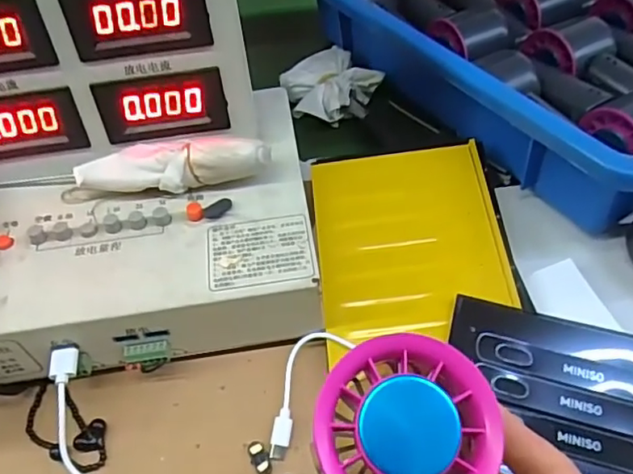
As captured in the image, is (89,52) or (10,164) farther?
(10,164)

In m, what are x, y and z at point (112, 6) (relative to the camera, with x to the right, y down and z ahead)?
(-0.115, -0.130, 0.326)

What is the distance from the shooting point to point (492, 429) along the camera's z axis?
0.180 metres

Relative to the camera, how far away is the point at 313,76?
511 mm

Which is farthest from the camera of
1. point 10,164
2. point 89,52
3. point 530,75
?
point 530,75

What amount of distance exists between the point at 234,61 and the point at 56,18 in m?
0.100

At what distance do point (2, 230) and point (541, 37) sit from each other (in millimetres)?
430

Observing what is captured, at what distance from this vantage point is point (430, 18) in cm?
51.3

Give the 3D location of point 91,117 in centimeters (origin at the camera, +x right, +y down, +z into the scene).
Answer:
(-13.9, -7.4, 35.9)

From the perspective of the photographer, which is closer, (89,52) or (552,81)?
(89,52)

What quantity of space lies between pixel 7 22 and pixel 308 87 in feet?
0.805

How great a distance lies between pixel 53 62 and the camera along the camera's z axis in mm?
338

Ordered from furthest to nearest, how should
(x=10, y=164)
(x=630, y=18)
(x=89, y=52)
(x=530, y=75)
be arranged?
(x=630, y=18) > (x=530, y=75) > (x=10, y=164) > (x=89, y=52)

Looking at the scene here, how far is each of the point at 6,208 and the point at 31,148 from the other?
1.72 inches

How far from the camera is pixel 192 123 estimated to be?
37.5 cm

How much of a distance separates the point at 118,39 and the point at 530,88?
28.4cm

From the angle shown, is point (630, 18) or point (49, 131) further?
point (630, 18)

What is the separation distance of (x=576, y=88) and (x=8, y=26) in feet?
1.289

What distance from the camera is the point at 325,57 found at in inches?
20.48

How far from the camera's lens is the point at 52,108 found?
357 millimetres

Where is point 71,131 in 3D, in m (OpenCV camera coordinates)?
(-0.155, -0.067, 0.368)

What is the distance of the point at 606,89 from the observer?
0.433m

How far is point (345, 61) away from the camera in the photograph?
0.517 meters
